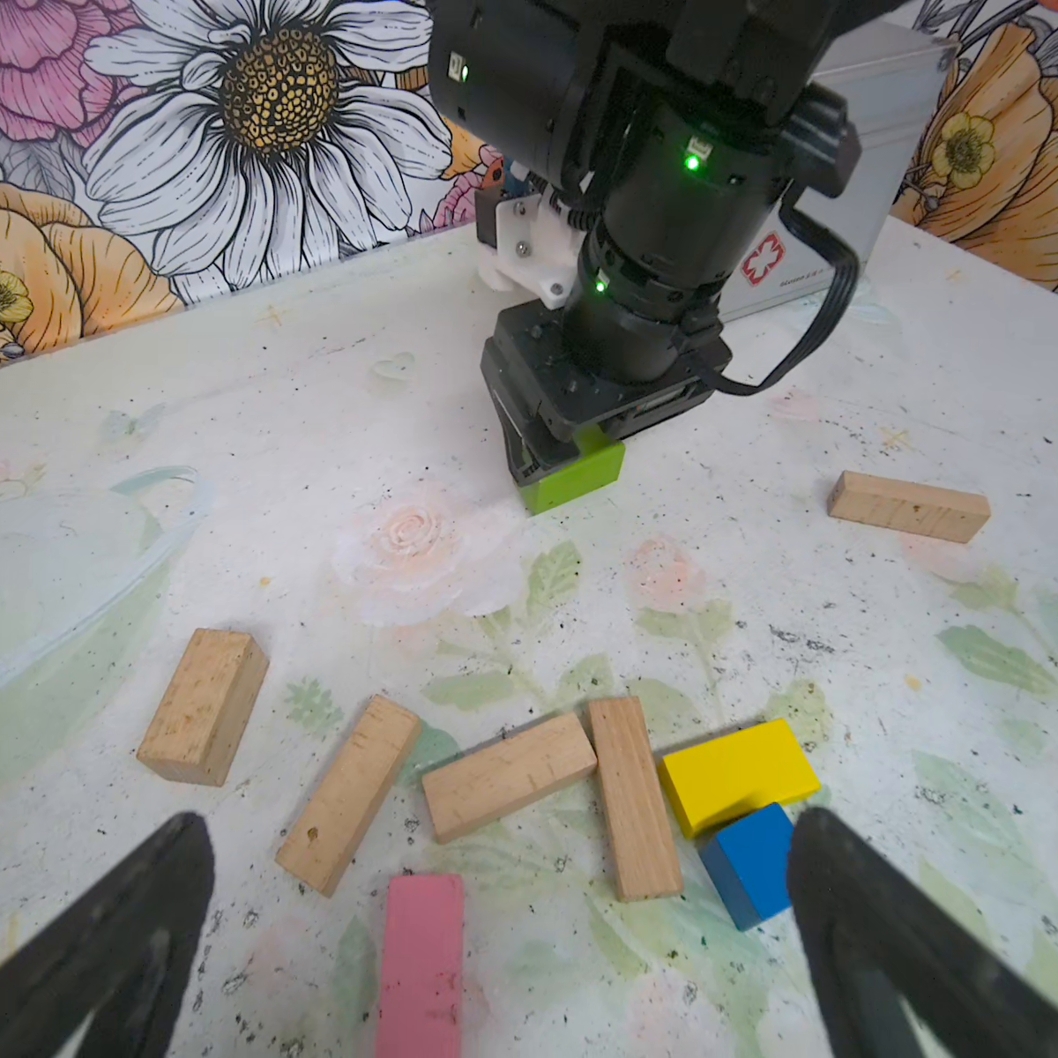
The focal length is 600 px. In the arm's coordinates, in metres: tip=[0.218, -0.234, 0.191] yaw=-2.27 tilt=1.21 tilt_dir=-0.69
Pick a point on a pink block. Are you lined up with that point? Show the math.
Pink block: pixel (428, 897)
Going straight down, the gripper lands at: (513, 995)
Error right in the picture ≈ -0.032 m
Error up in the picture ≈ 0.027 m
Picture right, in the arm's axes = (cos(yaw), sin(yaw)) = (cos(-2.27), sin(-2.27)) = (-0.644, -0.765)
Picture up, in the arm's axes = (-sin(yaw), cos(yaw)) = (0.765, -0.644)
Move = error right * picture right + error up * picture up = -0.032 * (-0.644, -0.765) + 0.027 * (0.765, -0.644) = (0.041, 0.007) m
Target = tip + move = (0.218, -0.234) + (0.041, 0.007) = (0.259, -0.227) m
Distance to move = sqrt(0.041^2 + 0.007^2) = 0.042 m
Lined up (within 0.02 m)? 0.042 >= 0.02, so no
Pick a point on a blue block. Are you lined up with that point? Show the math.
Blue block: pixel (745, 857)
Going straight down, the gripper lands at: (513, 995)
Error right in the picture ≈ 0.089 m
Error up in the picture ≈ 0.034 m
Picture right, in the arm's axes = (cos(yaw), sin(yaw)) = (cos(-2.27), sin(-2.27)) = (-0.644, -0.765)
Picture up, in the arm's axes = (-sin(yaw), cos(yaw)) = (0.765, -0.644)
Move = error right * picture right + error up * picture up = 0.089 * (-0.644, -0.765) + 0.034 * (0.765, -0.644) = (-0.031, -0.090) m
Target = tip + move = (0.218, -0.234) + (-0.031, -0.090) = (0.187, -0.324) m
Distance to move = sqrt((-0.031)^2 + (-0.090)^2) = 0.095 m
Lined up (within 0.02 m)? 0.095 >= 0.02, so no
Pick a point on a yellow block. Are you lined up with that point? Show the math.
Yellow block: pixel (739, 773)
Going straight down, the gripper lands at: (513, 995)
Error right in the picture ≈ 0.099 m
Error up in the picture ≈ 0.067 m
Picture right, in the arm's axes = (cos(yaw), sin(yaw)) = (cos(-2.27), sin(-2.27)) = (-0.644, -0.765)
Picture up, in the arm's axes = (-sin(yaw), cos(yaw)) = (0.765, -0.644)
Move = error right * picture right + error up * picture up = 0.099 * (-0.644, -0.765) + 0.067 * (0.765, -0.644) = (-0.013, -0.119) m
Target = tip + move = (0.218, -0.234) + (-0.013, -0.119) = (0.205, -0.353) m
Distance to move = sqrt((-0.013)^2 + (-0.119)^2) = 0.120 m
Lined up (within 0.02 m)? 0.120 >= 0.02, so no
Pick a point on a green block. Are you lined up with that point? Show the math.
Green block: pixel (598, 465)
Going straight down, the gripper lands at: (513, 995)
Error right in the picture ≈ 0.056 m
Error up in the picture ≈ 0.230 m
Picture right, in the arm's axes = (cos(yaw), sin(yaw)) = (cos(-2.27), sin(-2.27)) = (-0.644, -0.765)
Picture up, in the arm's axes = (-sin(yaw), cos(yaw)) = (0.765, -0.644)
Move = error right * picture right + error up * picture up = 0.056 * (-0.644, -0.765) + 0.230 * (0.765, -0.644) = (0.140, -0.191) m
Target = tip + move = (0.218, -0.234) + (0.140, -0.191) = (0.358, -0.425) m
Distance to move = sqrt(0.140^2 + (-0.191)^2) = 0.237 m
Lined up (within 0.02 m)? 0.237 >= 0.02, so no
